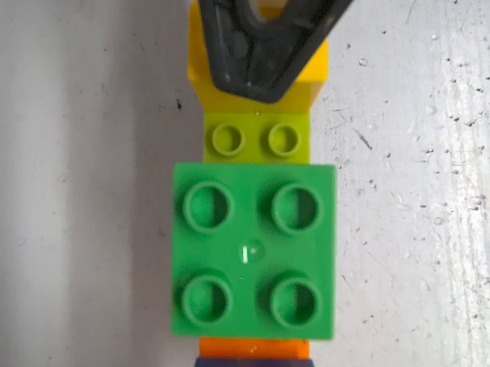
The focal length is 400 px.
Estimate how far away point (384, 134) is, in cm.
17.4
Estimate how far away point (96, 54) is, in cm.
18.0
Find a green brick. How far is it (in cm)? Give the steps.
Pixel: (250, 137)
Edges: (205, 138), (309, 139)
Size in the image = √((309 - 205)² + (139 - 138)²) = 104 px
Actual size ≈ 2.6 cm
Distance from the camera = focal length · actual size / size in the image = 400 · 2.6 / 104 = 10.0 cm
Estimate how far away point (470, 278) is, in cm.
16.9
